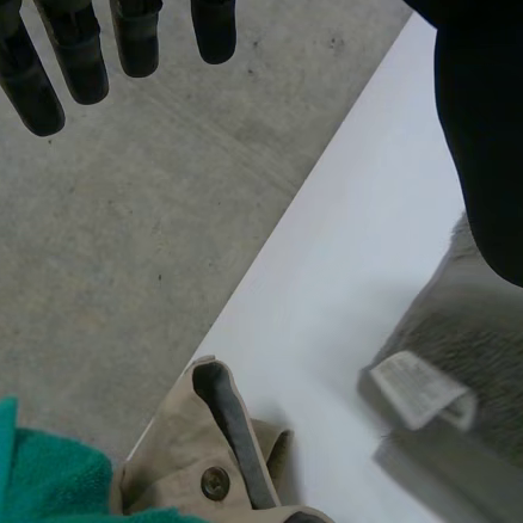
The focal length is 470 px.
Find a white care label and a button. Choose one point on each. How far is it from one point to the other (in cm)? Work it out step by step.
White care label: at (420, 392), depth ≈ 25.1 cm
Button: at (216, 481), depth ≈ 27.4 cm
Difference in the image plane ≈ 12.6 cm
Depth difference = 27.4 − 25.1 = 2.3 cm
Distance = √(difference in the image plane² + depth difference²) = √(12.6² + 2.3²) = 12.8 cm
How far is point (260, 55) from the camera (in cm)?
65.7
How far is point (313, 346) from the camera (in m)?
0.38
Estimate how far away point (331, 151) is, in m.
0.65
